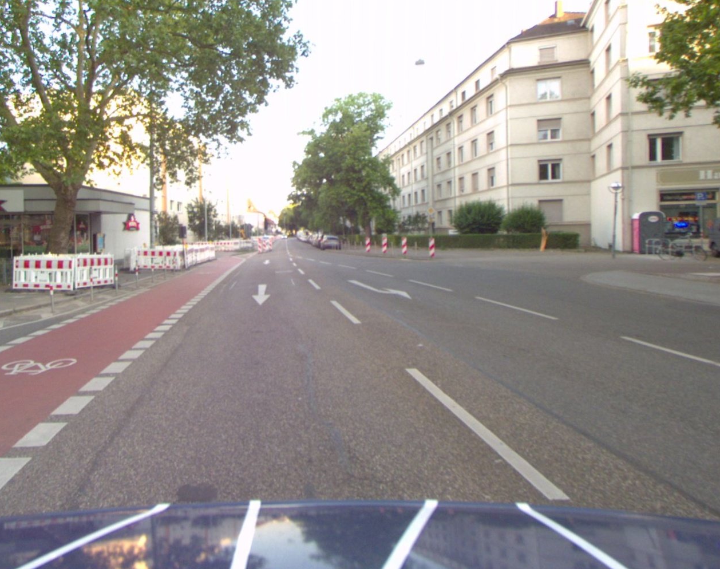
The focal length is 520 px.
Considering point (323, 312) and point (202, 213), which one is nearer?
point (323, 312)

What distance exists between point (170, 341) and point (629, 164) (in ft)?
101

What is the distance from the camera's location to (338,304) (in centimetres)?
1224

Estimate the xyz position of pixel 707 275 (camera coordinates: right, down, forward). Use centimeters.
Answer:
(1037, -40, 1867)

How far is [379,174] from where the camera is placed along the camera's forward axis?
54673mm

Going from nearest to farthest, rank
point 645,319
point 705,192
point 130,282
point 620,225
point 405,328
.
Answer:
point 405,328
point 645,319
point 130,282
point 705,192
point 620,225

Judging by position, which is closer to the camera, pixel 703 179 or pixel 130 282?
pixel 130 282

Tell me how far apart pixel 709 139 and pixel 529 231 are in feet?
33.0

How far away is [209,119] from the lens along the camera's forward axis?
60.0ft

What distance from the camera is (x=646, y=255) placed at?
30860 mm

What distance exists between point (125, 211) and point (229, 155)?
674 centimetres

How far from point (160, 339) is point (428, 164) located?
5963 cm

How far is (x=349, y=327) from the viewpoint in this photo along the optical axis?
9447mm

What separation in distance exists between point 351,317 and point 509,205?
115ft

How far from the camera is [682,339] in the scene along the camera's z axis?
929 centimetres

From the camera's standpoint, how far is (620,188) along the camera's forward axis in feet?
109

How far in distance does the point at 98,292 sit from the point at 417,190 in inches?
2300

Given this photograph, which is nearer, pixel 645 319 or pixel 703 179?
pixel 645 319

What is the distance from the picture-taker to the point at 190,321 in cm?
1013

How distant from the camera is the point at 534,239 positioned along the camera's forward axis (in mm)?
34907

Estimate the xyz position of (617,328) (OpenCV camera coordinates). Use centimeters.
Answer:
(416, 69, 997)

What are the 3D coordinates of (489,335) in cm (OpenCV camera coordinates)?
(192, 78, 896)

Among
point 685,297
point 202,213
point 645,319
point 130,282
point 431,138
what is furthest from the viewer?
point 431,138
